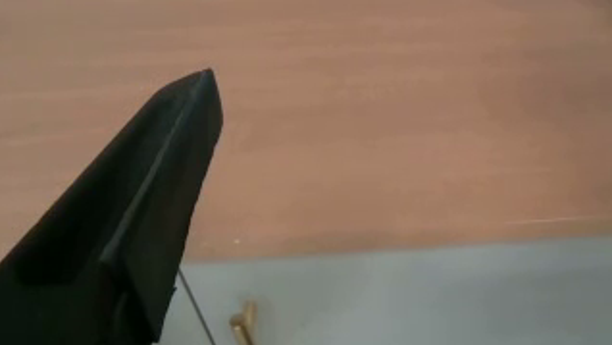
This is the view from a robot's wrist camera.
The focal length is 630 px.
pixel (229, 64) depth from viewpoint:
0.530 meters
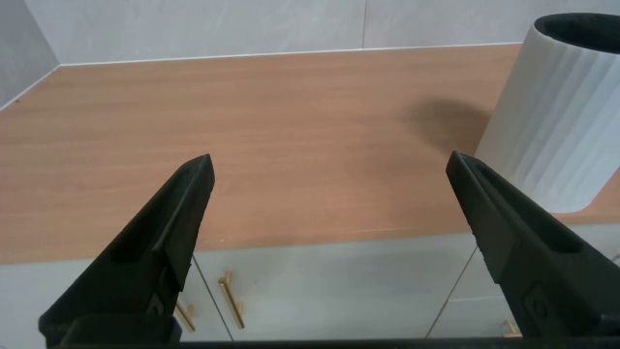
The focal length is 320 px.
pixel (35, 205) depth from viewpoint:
0.435 meters
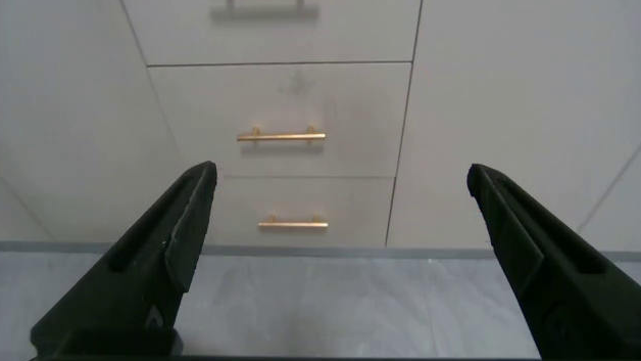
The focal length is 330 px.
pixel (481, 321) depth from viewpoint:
0.757 meters
